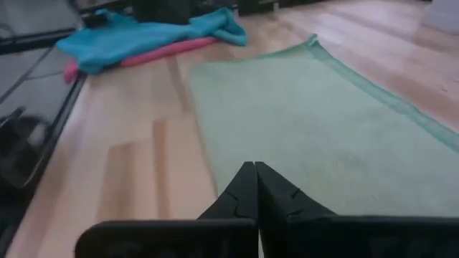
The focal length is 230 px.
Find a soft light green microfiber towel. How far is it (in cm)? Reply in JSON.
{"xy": [294, 114], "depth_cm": 24.4}
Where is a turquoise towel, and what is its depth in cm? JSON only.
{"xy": [101, 46], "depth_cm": 39.0}
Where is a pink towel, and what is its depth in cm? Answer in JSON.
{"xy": [177, 47], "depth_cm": 40.8}
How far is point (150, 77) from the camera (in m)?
0.339
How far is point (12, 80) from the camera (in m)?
0.370
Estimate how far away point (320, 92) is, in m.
0.274
